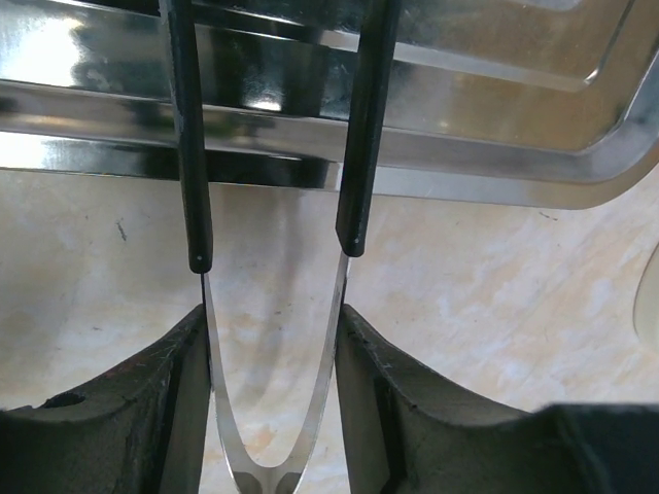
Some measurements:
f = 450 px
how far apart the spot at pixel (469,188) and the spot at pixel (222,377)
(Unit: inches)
The distance from the spot at pixel (469,188) to the spot at pixel (222,377) is 4.7 in.
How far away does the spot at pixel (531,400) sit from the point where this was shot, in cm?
The depth of the spot at pixel (531,400) is 27.5 cm.
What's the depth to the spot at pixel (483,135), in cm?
The spot at pixel (483,135) has a depth from the camera of 16.4 cm.
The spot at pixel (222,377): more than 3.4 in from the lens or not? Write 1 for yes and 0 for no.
1
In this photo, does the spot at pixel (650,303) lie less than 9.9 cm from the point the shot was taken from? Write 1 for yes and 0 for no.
0
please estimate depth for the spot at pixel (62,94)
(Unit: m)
The estimated depth of the spot at pixel (62,94) from the camera is 0.110 m.
